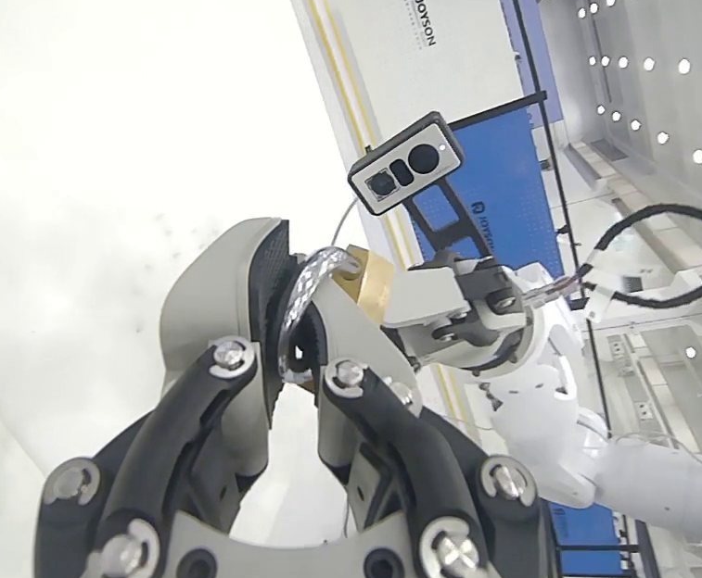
Comparing the point at (178,346) with the point at (680,343), the nearer to the camera is the point at (178,346).
Between the point at (162,221) and the point at (378,116), the distance is 3005 millimetres.
distance from the point at (471,492) to the point at (178,346) is roughly 66 millimetres
Comparing the point at (162,221) and the point at (471,492), the more distant object is the point at (162,221).
With the point at (341,338) set to zero depth, the point at (378,116) sits at 2954 millimetres.
The point at (493,197) sits 3121 millimetres from the camera.
The segment joining the point at (341,338) and the point at (680,343) has a length of 6960 millimetres.
